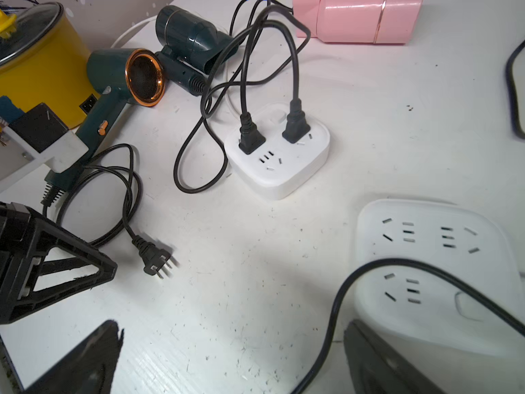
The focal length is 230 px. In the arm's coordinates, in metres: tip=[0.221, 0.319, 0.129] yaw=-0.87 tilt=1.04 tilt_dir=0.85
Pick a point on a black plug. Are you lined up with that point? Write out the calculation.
Black plug: pixel (298, 128)
Going straight down, the gripper lands at: (268, 343)
Error right in the picture ≈ 0.051 m
Error up in the picture ≈ 0.175 m
Picture right, in the arm's axes = (cos(yaw), sin(yaw)) = (cos(-0.87), sin(-0.87)) = (0.645, -0.764)
Picture up, in the arm's axes = (-sin(yaw), cos(yaw)) = (0.764, 0.645)
Move = error right * picture right + error up * picture up = 0.051 * (0.645, -0.764) + 0.175 * (0.764, 0.645) = (0.167, 0.074) m
New position = tip + move = (0.221, 0.319) + (0.167, 0.074) = (0.388, 0.393) m
Length of the move = sqrt(0.167^2 + 0.074^2) = 0.183 m
Lined up (within 0.02 m)? 0.183 >= 0.02, so no
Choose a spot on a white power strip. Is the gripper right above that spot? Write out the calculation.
White power strip: pixel (278, 167)
Going straight down, the gripper lands at: (268, 343)
Error right in the picture ≈ 0.026 m
Error up in the picture ≈ 0.144 m
Picture right, in the arm's axes = (cos(yaw), sin(yaw)) = (cos(-0.87), sin(-0.87)) = (0.645, -0.764)
Picture up, in the arm's axes = (-sin(yaw), cos(yaw)) = (0.764, 0.645)
Move = error right * picture right + error up * picture up = 0.026 * (0.645, -0.764) + 0.144 * (0.764, 0.645) = (0.127, 0.073) m
New position = tip + move = (0.221, 0.319) + (0.127, 0.073) = (0.348, 0.392) m
Length of the move = sqrt(0.127^2 + 0.073^2) = 0.146 m
Lined up (within 0.02 m)? 0.146 >= 0.02, so no
